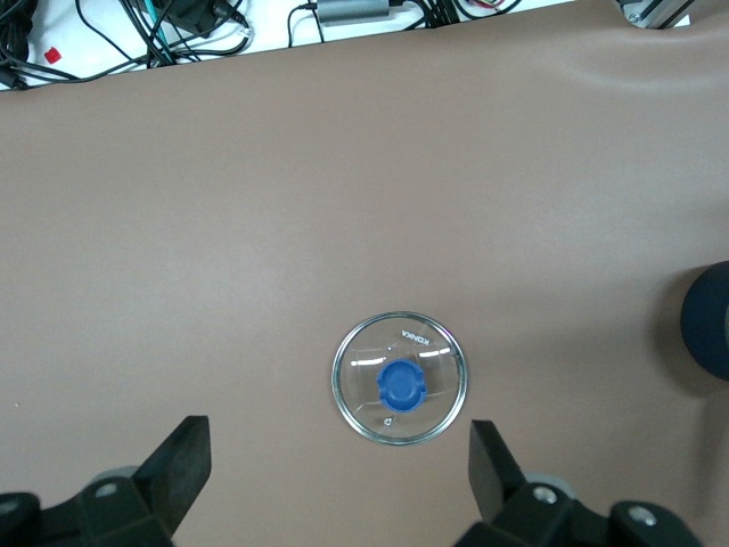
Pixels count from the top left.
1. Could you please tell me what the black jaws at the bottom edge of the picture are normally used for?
Gripping and holding objects.
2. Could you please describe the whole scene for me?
A round clear glass lid with a blue knob lies on a smooth tan surface. A dark blue rounded object is partly visible at the right edge. Along the top, there are tangled cables and some electronic-looking parts on a white surface.
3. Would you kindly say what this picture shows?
It shows a clear lid with a blue knob on a tan work surface, with cables beyond the surface's far edge.
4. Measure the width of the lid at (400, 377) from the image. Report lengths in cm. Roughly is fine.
about 17 cm
